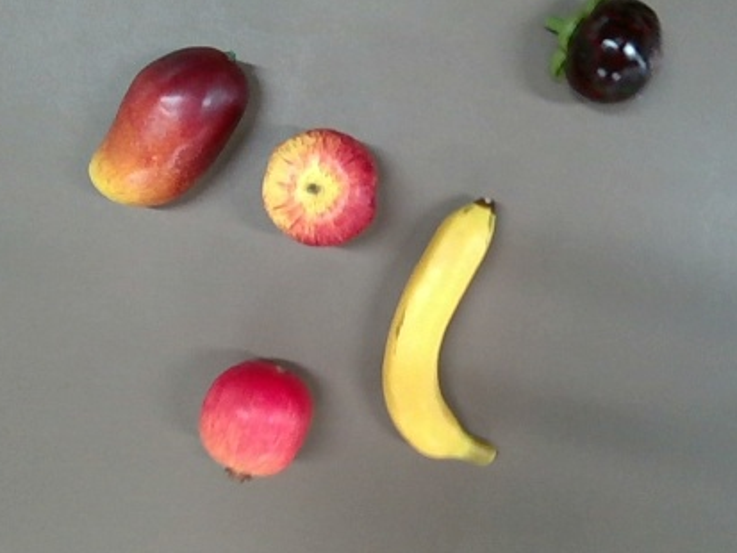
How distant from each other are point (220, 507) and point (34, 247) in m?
0.241

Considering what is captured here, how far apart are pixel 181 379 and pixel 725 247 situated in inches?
15.86

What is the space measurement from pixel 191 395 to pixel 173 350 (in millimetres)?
37

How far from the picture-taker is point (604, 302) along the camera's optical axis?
0.494 metres

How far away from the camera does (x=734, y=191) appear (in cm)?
47.8

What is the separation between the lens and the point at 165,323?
1.670ft

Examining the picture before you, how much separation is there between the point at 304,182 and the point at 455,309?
0.149 metres

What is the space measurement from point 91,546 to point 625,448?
1.412ft

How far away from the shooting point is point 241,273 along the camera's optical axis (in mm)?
501

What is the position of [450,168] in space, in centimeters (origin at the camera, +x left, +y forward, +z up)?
(-5.6, 48.3, 7.3)

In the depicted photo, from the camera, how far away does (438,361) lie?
506 mm

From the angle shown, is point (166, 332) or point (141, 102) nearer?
point (141, 102)

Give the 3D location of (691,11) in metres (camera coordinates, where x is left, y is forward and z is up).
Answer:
(-0.208, 0.460, 0.170)

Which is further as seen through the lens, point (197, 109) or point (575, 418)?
point (575, 418)

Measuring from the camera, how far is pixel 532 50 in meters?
0.468

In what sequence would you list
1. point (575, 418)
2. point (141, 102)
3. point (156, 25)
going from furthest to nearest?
1. point (575, 418)
2. point (156, 25)
3. point (141, 102)

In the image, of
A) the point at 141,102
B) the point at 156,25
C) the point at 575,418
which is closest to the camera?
the point at 141,102

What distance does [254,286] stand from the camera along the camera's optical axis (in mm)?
502

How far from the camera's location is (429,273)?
45.9cm

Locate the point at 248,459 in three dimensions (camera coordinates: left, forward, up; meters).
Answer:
(0.080, 0.452, -0.122)

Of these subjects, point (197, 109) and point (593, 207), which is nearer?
point (197, 109)

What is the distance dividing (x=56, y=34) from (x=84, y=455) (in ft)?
1.009

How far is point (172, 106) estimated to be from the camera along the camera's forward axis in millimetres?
428
